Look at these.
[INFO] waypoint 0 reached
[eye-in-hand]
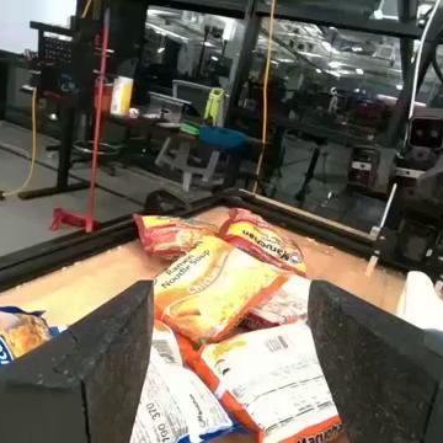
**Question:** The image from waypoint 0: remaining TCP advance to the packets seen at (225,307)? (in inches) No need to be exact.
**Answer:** 10 in

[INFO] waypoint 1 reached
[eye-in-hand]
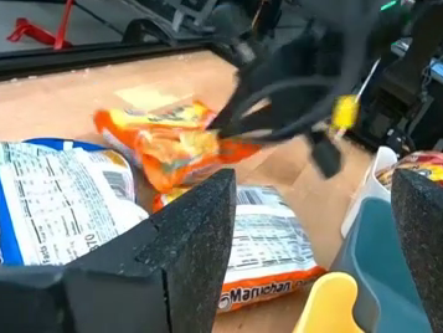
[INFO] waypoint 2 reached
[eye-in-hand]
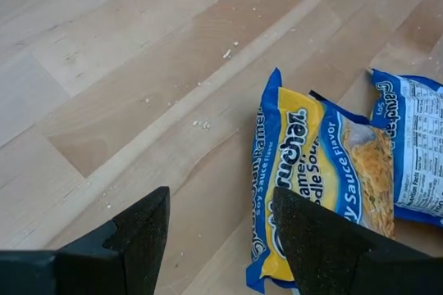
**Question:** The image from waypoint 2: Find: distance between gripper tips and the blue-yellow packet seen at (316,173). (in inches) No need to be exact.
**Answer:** 4 in

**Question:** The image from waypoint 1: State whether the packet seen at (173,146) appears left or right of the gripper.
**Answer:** left

